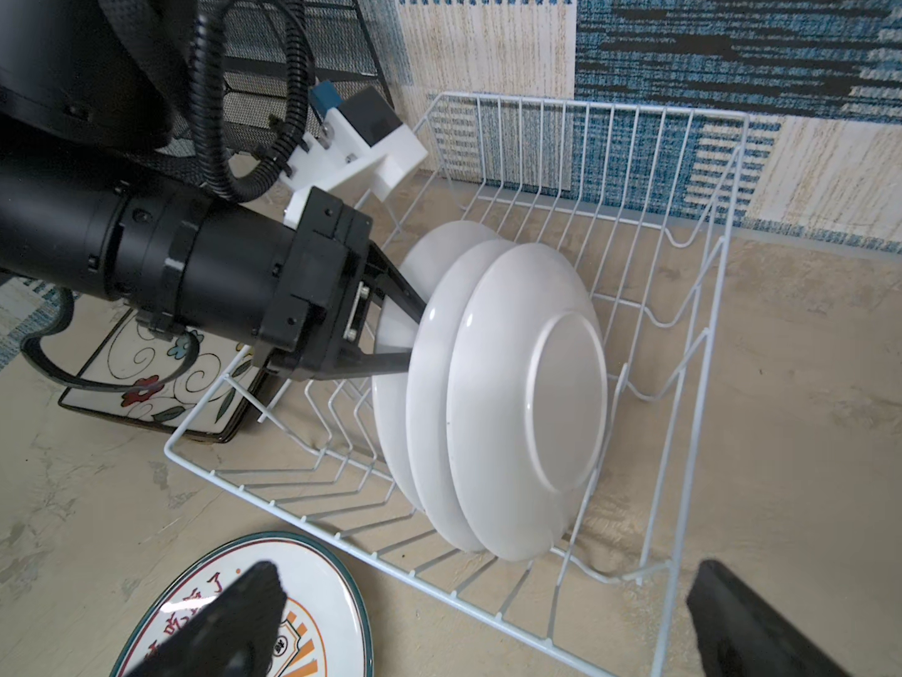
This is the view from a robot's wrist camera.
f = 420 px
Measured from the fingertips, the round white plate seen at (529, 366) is fifteen centimetres away.
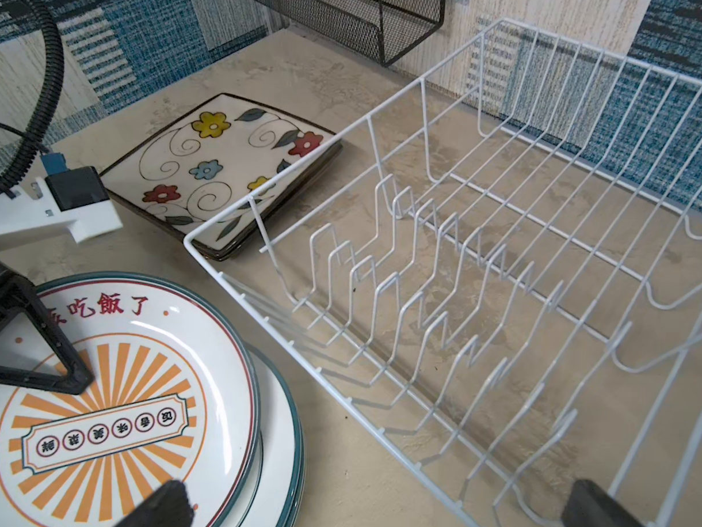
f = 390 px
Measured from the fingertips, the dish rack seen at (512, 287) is thirty-three centimetres away.
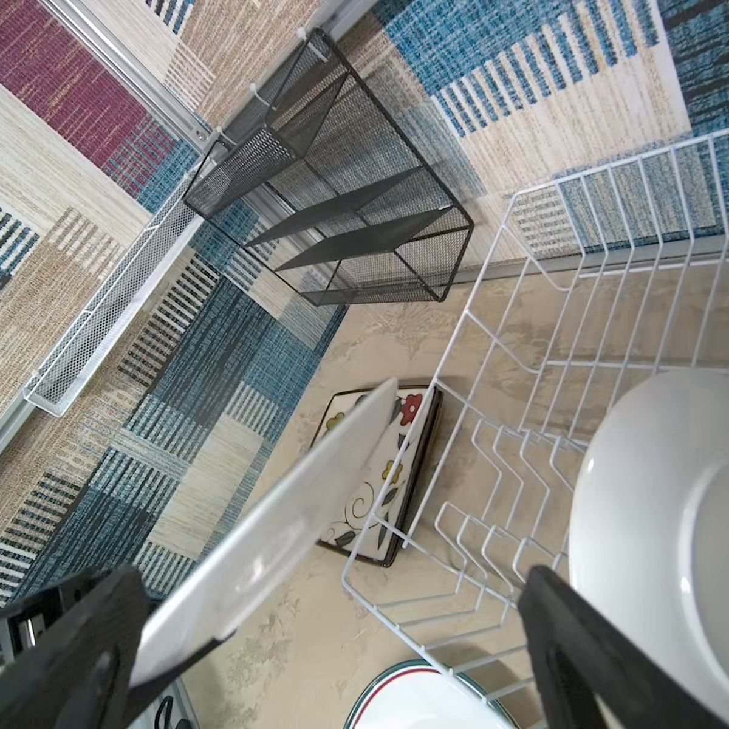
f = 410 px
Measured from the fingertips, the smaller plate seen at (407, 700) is thirty-seven centimetres away.
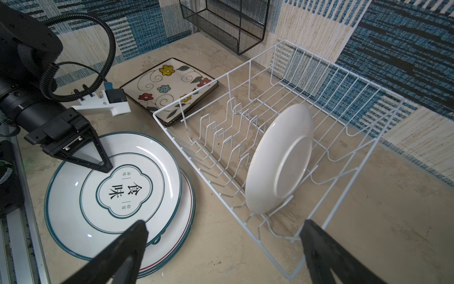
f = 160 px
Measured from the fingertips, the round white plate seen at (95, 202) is thirty-two centimetres away.
